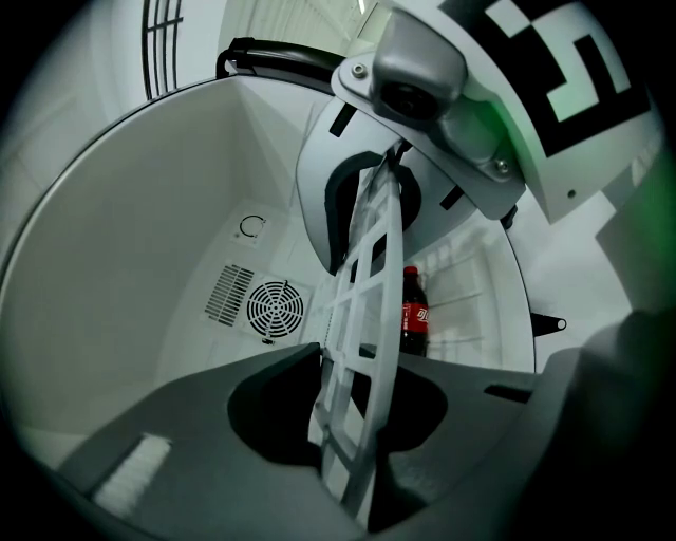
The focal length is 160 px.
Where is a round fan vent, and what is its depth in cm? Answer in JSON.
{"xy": [276, 304], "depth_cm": 21.6}
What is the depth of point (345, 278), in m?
0.12
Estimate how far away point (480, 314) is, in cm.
16.7
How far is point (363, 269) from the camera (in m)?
0.10
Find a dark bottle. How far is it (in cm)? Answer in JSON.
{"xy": [414, 309], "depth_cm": 23.8}
